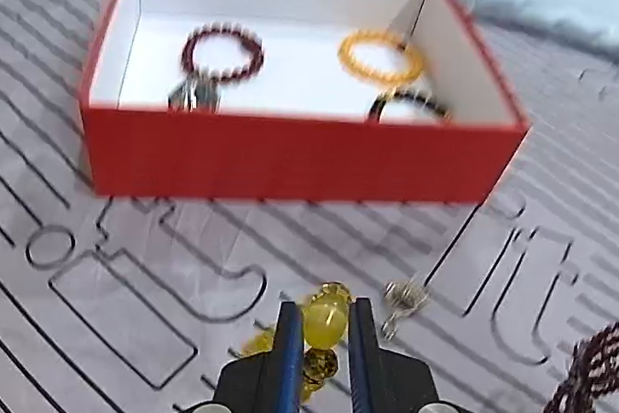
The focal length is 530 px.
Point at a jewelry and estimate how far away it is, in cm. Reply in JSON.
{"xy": [391, 39], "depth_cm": 40.9}
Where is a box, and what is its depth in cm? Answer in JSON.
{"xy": [292, 131], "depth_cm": 24.3}
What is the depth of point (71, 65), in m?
0.323
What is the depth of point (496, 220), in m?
0.309
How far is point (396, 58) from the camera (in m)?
0.399
